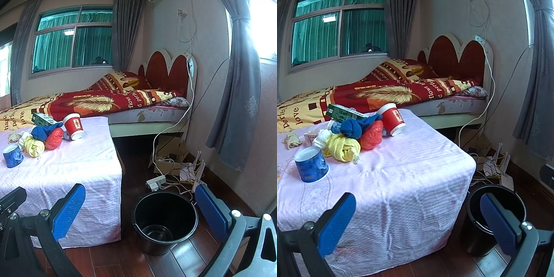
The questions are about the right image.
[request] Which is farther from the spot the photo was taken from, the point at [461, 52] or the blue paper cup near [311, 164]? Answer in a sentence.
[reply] For the point at [461, 52] versus the blue paper cup near [311, 164], the deeper object is the point at [461, 52].
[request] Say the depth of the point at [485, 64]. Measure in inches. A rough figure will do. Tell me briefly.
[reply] The point at [485, 64] lies at roughly 39in from the camera.
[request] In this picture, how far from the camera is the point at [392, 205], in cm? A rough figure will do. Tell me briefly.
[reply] The point at [392, 205] lies at roughly 26cm from the camera.
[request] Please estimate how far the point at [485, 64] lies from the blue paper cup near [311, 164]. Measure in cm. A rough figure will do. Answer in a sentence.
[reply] Measured in 3D, the distance from the point at [485, 64] to the blue paper cup near [311, 164] is 124cm.
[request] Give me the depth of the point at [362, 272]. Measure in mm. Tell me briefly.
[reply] From the lens, the point at [362, 272] is about 343mm away.
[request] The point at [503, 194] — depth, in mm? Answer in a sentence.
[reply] Seen from the camera, the point at [503, 194] lies at a depth of 496mm.
